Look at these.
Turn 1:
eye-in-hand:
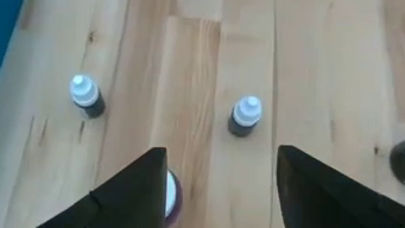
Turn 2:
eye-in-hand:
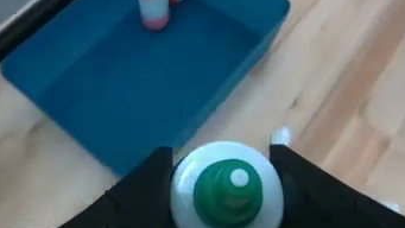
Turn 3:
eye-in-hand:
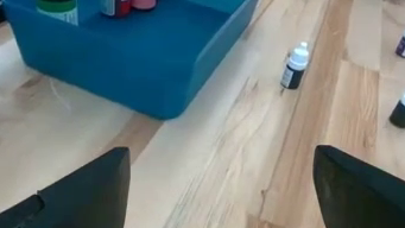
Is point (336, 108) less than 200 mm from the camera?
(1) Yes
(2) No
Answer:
(2) No
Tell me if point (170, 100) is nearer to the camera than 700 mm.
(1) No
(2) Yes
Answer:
(2) Yes
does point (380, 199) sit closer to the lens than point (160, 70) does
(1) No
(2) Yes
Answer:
(2) Yes
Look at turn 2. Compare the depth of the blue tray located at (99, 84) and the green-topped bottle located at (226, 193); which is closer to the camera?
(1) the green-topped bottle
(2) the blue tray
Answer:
(1) the green-topped bottle
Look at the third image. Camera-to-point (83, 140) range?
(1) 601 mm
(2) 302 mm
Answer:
(2) 302 mm
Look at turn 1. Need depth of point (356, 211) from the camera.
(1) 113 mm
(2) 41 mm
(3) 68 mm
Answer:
(3) 68 mm
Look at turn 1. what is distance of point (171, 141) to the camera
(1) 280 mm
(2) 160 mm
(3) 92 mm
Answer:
(1) 280 mm
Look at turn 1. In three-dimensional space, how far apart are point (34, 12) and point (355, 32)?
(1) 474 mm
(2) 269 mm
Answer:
(2) 269 mm
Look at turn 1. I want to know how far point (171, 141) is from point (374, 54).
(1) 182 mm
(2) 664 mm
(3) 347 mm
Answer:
(1) 182 mm
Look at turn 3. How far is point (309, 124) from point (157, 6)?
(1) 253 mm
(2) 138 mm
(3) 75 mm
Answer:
(1) 253 mm
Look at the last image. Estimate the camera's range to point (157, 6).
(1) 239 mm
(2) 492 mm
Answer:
(2) 492 mm
